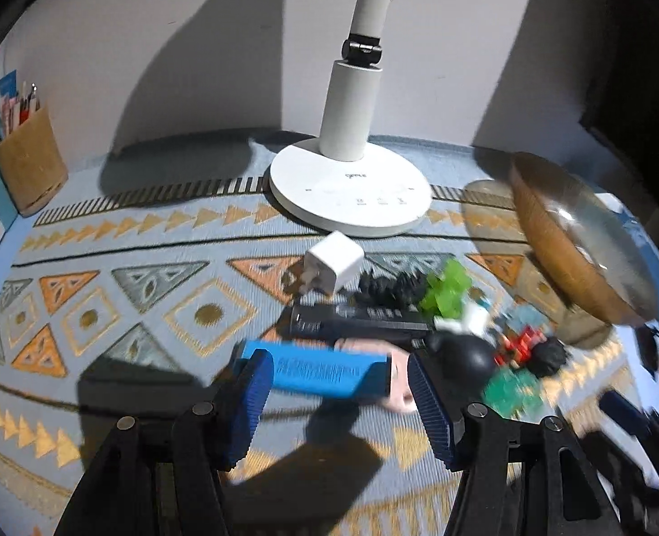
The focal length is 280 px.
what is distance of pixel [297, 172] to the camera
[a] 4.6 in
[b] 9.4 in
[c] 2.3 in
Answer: b
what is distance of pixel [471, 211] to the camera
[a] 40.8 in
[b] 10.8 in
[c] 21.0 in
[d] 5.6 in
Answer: b
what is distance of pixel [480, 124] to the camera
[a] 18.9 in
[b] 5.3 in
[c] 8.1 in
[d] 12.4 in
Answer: d
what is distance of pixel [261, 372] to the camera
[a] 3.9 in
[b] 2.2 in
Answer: a
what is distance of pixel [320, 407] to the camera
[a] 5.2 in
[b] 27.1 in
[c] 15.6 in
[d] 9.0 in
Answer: a
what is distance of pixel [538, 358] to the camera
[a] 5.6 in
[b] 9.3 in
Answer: a
